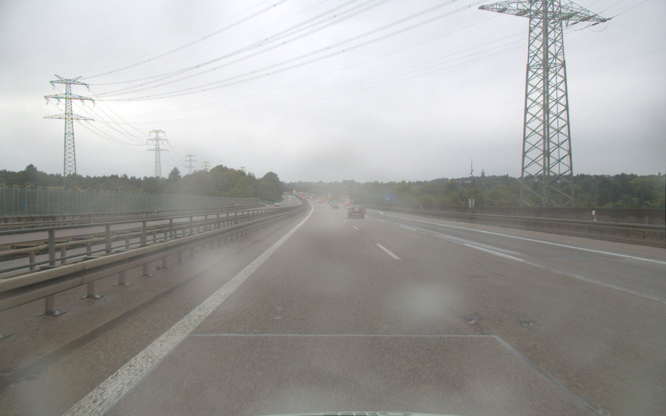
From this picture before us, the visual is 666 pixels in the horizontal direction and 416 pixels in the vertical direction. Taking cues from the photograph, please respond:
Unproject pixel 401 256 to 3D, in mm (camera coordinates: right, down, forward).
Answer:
(1893, 1482, 16766)

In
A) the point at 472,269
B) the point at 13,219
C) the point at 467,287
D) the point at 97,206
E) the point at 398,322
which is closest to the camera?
the point at 398,322

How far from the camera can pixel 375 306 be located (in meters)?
8.63

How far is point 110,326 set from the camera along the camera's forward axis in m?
6.81

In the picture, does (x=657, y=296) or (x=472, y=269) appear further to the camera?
(x=472, y=269)

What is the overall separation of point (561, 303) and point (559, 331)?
7.11ft

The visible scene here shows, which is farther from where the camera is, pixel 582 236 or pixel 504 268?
pixel 582 236

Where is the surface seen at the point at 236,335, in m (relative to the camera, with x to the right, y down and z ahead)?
(-1.20, 1.46, 6.56)

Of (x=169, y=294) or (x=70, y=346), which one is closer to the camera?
(x=70, y=346)

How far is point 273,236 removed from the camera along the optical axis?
2565cm

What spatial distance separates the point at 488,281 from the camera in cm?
1162

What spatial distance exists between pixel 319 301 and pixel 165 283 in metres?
3.24

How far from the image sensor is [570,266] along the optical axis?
14.6 m

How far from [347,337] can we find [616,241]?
22018 mm

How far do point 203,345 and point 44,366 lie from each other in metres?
1.55

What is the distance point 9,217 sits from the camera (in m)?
44.5

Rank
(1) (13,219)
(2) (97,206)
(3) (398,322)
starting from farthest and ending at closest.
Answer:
(2) (97,206) → (1) (13,219) → (3) (398,322)

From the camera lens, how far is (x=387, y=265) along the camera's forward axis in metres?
14.1

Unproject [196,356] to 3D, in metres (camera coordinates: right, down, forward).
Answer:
(-1.48, 1.50, 5.82)

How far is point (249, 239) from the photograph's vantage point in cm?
2287

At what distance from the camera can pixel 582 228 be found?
32.9 metres

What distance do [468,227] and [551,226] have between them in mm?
5292

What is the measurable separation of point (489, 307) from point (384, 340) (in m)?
2.72
